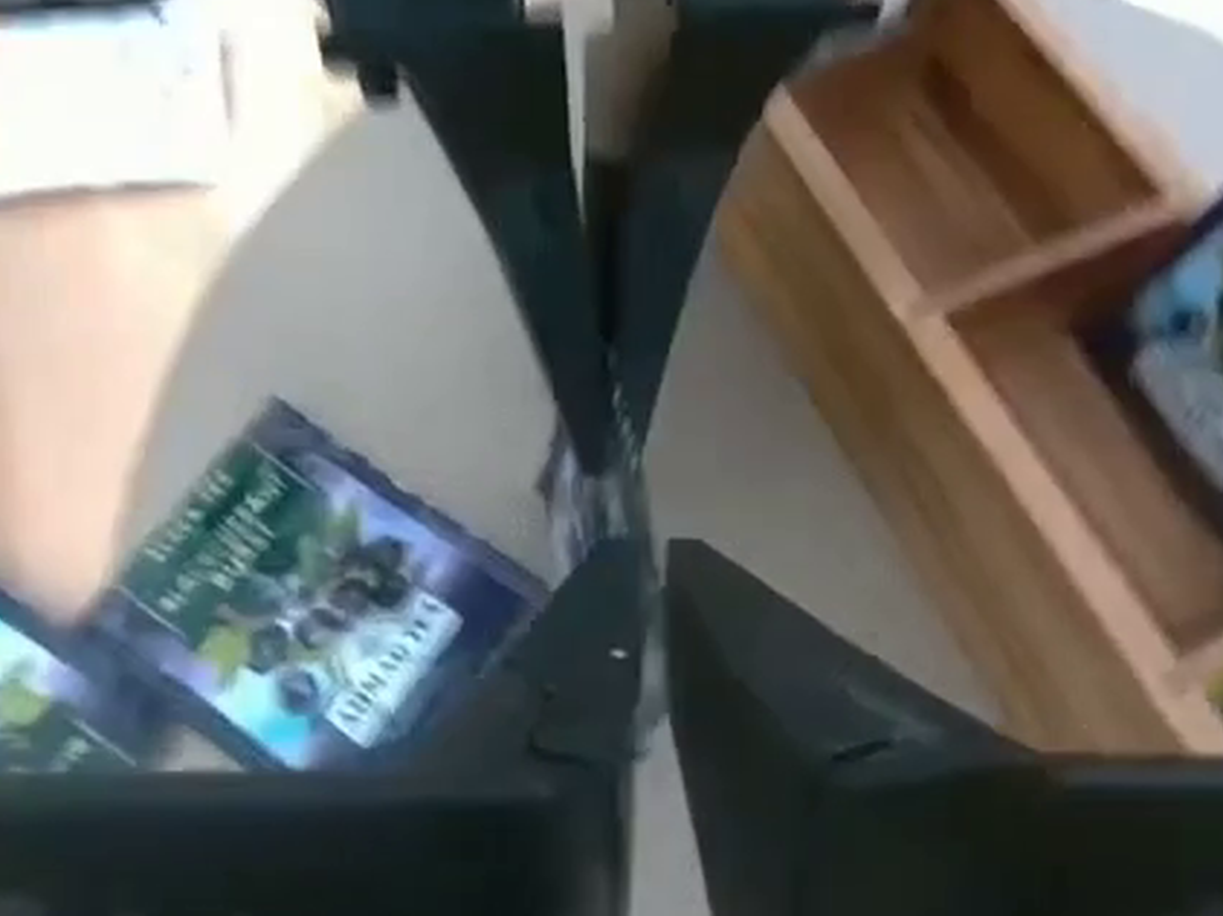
**If a hook dragged the dark tea packet located at (308,610) horizontally until it lined up with the picture's centre, would it move left or right?
[A] left [B] right**
B

**Is a small leftward camera yaw a good way to centre the compartmented wooden tray located at (954,210)?
[A] no [B] yes**
A

**Which direction of camera yaw, left or right, would take the compartmented wooden tray located at (954,210) farther from the middle of the image?
[A] left [B] right**
A

**Which way, right or left, is the correct direction to pan the camera to centre the dark tea packet located at (308,610)?
[A] right [B] left**
B

